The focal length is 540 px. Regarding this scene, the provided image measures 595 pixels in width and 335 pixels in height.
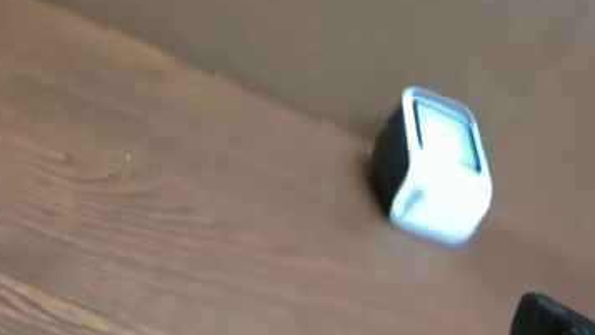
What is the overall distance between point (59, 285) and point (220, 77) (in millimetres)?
356

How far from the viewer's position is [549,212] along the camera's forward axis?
26.86 inches

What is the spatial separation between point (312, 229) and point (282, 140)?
127mm

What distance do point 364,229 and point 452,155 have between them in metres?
0.111

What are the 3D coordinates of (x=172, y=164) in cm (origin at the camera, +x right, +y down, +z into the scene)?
(-10.0, -0.3, 42.1)

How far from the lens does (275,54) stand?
612 millimetres

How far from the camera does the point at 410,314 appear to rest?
0.409 metres

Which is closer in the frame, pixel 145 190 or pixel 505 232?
pixel 145 190

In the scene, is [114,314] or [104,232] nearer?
[114,314]

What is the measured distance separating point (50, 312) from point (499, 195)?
530mm

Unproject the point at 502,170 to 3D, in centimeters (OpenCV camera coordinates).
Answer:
(24.4, 0.3, 70.0)

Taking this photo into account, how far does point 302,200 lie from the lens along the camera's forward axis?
464 mm

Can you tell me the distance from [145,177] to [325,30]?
0.976 feet

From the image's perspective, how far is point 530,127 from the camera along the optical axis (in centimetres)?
66.8

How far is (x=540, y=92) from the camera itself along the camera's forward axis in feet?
2.114

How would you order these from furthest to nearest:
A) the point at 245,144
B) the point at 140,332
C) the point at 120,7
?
the point at 120,7, the point at 245,144, the point at 140,332

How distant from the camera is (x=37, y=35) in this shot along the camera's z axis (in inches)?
19.13

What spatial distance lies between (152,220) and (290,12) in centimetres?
32.0

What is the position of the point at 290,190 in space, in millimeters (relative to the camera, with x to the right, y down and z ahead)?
(-8, 19, 468)

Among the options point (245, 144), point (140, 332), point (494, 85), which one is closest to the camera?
point (140, 332)

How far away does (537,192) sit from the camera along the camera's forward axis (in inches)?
28.21

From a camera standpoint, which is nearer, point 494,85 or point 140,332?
point 140,332

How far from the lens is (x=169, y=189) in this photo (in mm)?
394
